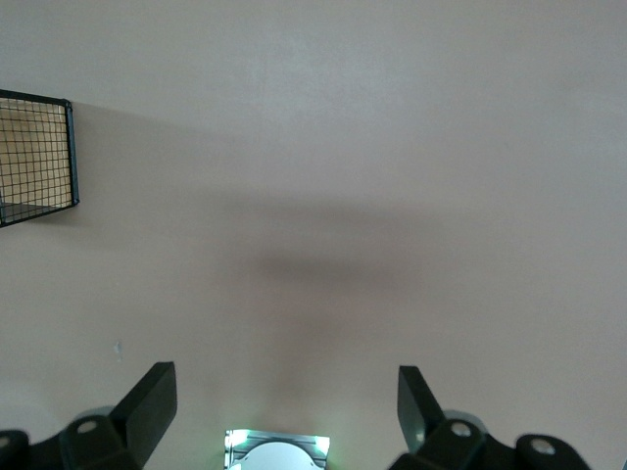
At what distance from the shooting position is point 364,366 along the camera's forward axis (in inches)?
26.43

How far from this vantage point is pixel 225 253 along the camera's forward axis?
615 mm

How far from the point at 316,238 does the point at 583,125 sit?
1.423ft

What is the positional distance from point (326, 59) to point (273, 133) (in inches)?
5.08

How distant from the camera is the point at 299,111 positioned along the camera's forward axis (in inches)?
21.88

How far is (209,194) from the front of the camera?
23.20 inches

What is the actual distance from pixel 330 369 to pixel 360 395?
0.076 metres

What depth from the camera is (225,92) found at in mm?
549

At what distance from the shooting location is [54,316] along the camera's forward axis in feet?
2.129

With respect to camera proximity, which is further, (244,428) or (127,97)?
(244,428)

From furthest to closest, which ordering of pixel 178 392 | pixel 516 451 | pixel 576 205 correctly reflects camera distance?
pixel 178 392, pixel 576 205, pixel 516 451

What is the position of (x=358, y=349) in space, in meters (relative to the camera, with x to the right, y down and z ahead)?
(0.074, 0.197, 0.662)

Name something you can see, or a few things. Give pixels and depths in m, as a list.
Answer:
- rack (39,157): 0.508 m

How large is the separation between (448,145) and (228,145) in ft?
1.082

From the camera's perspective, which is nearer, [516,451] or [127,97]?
[516,451]

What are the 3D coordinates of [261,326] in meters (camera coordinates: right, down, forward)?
(-0.094, 0.155, 0.651)

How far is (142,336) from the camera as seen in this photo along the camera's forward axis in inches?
25.91

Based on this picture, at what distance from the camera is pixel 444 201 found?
59.1 cm
